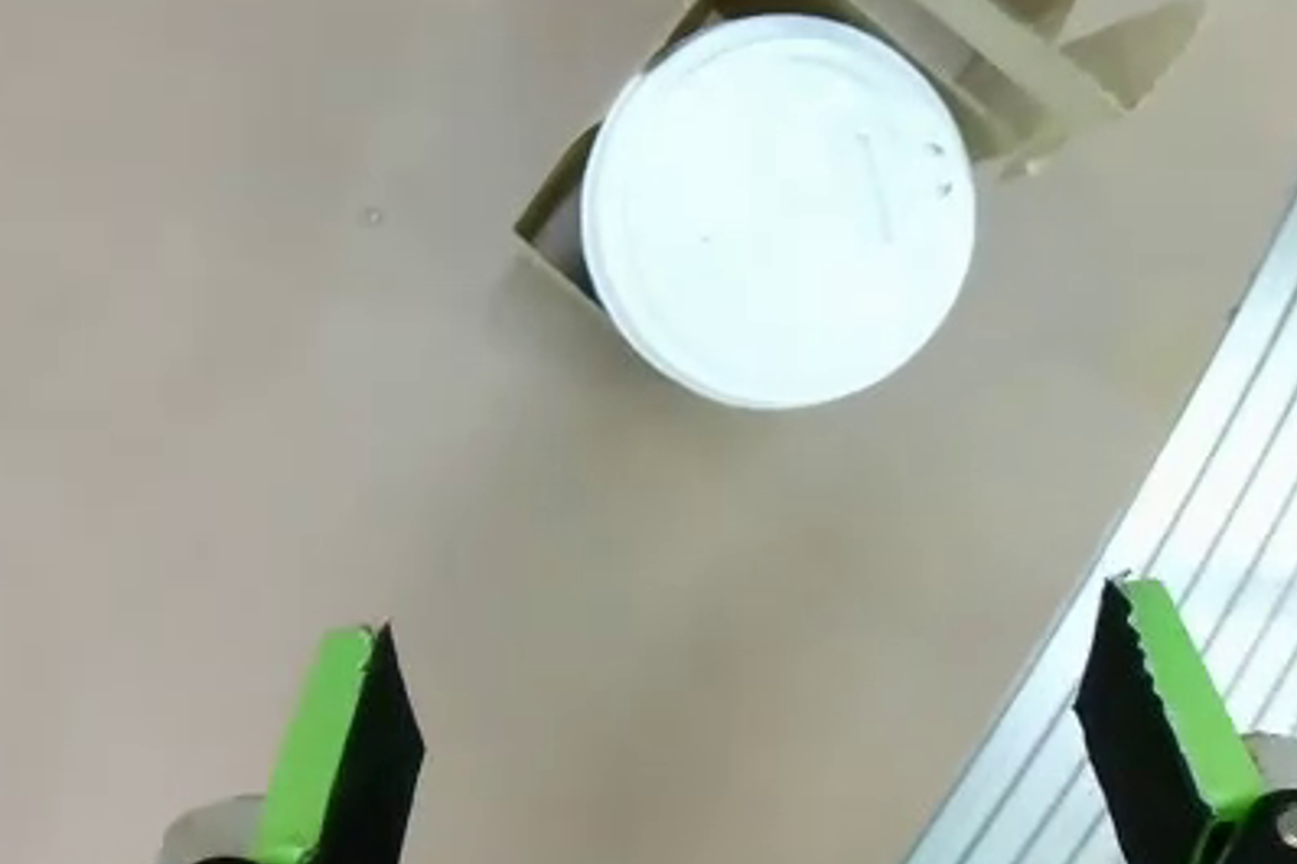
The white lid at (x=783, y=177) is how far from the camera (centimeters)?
It's roughly 26.6 cm from the lens.
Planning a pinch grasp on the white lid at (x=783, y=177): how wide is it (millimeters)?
92 mm or so.
